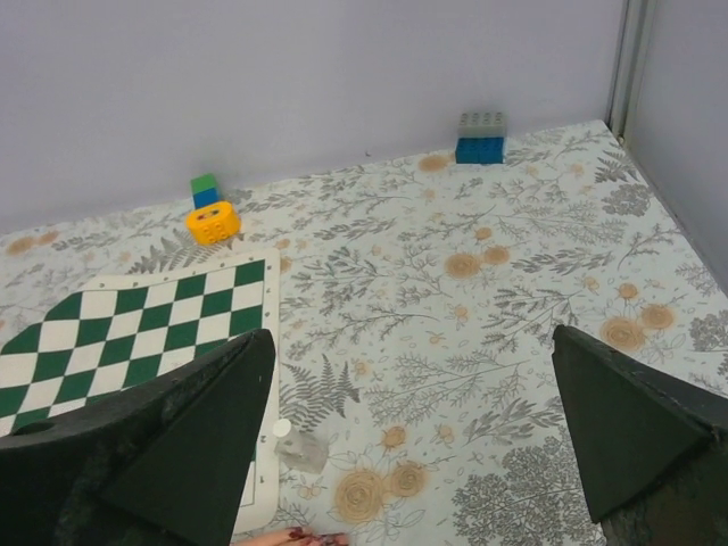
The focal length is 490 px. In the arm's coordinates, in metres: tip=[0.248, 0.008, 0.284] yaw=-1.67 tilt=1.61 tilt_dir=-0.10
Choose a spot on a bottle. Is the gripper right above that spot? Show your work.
Bottle: pixel (300, 449)
Spot straight below the gripper: below the image
Gap right in the image ≈ -0.131 m
Gap up in the image ≈ 0.075 m
Image right, in the arm's axes = (cos(yaw), sin(yaw)) = (cos(-1.67), sin(-1.67)) = (-0.099, -0.995)
Image up, in the arm's axes = (-sin(yaw), cos(yaw)) = (0.995, -0.099)
Move = gap right × image right + gap up × image up = -0.131 × (-0.099, -0.995) + 0.075 × (0.995, -0.099) = (0.088, 0.123) m
New position = tip + move = (0.248, 0.008) + (0.088, 0.123) = (0.336, 0.131) m
Length of the move = √(0.088² + 0.123²) = 0.151 m
Lined up (within 0.02 m)? 0.151 ≥ 0.02, so no
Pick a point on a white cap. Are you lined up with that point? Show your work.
White cap: pixel (283, 425)
Spot straight below the gripper: below the image
Gap right in the image ≈ -0.136 m
Gap up in the image ≈ 0.083 m
Image right, in the arm's axes = (cos(yaw), sin(yaw)) = (cos(-1.67), sin(-1.67)) = (-0.099, -0.995)
Image up, in the arm's axes = (-sin(yaw), cos(yaw)) = (0.995, -0.099)
Move = gap right × image right + gap up × image up = -0.136 × (-0.099, -0.995) + 0.083 × (0.995, -0.099) = (0.096, 0.127) m
New position = tip + move = (0.248, 0.008) + (0.096, 0.127) = (0.344, 0.135) m
Length of the move = √(0.096² + 0.127²) = 0.159 m
Lined up (within 0.02 m)? 0.159 ≥ 0.02, so no
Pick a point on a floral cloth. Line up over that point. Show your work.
Floral cloth: pixel (447, 256)
Spot straight below the gripper: below the image
Gap right in the image ≈ -0.006 m
Gap up in the image ≈ 0.313 m
Image right, in the arm's axes = (cos(yaw), sin(yaw)) = (cos(-1.67), sin(-1.67)) = (-0.099, -0.995)
Image up, in the arm's axes = (-sin(yaw), cos(yaw)) = (0.995, -0.099)
Move = gap right × image right + gap up × image up = -0.006 × (-0.099, -0.995) + 0.313 × (0.995, -0.099) = (0.312, -0.025) m
New position = tip + move = (0.248, 0.008) + (0.312, -0.025) = (0.560, -0.017) m
Length of the move = √(0.312² + (-0.025)²) = 0.313 m
Lined up already (within 0.02 m)? 0.313 ≥ 0.02, so no
